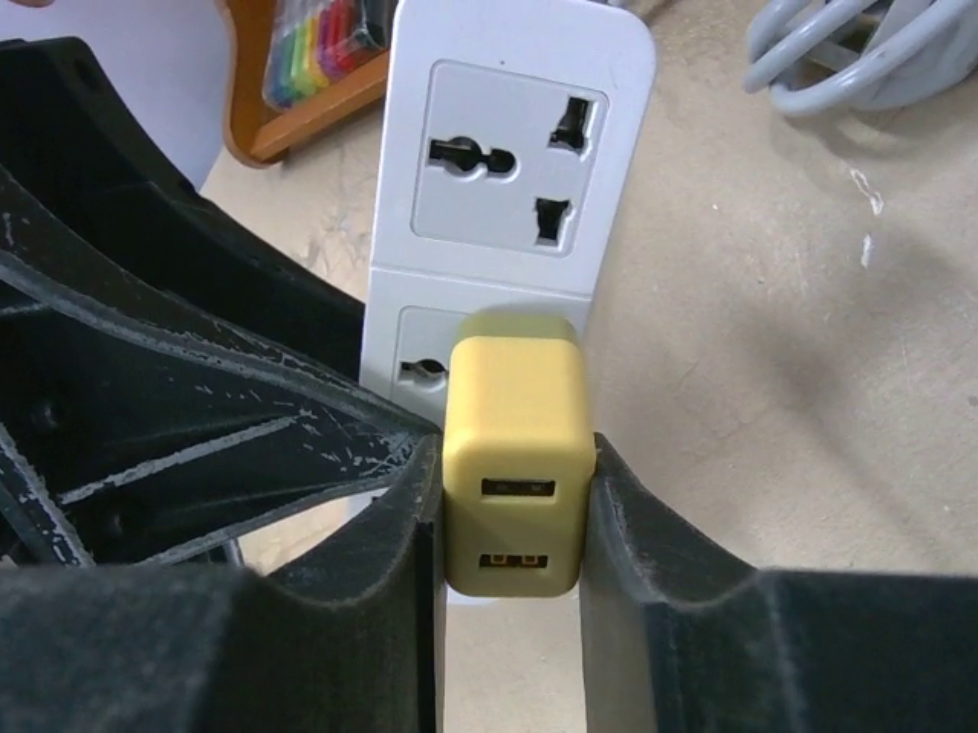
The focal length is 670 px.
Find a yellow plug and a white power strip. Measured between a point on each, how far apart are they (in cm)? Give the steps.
Yellow plug: at (520, 434), depth ≈ 11.2 cm
White power strip: at (520, 77), depth ≈ 11.5 cm
Difference in the image plane ≈ 6.2 cm
Depth difference = 11.5 − 11.2 = 0.3 cm
Total distance = √(difference in the image plane² + depth difference²) = √(6.2² + 0.3²) = 6.2 cm
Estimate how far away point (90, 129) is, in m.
0.15
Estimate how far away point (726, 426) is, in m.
0.22
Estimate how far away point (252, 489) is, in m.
0.15
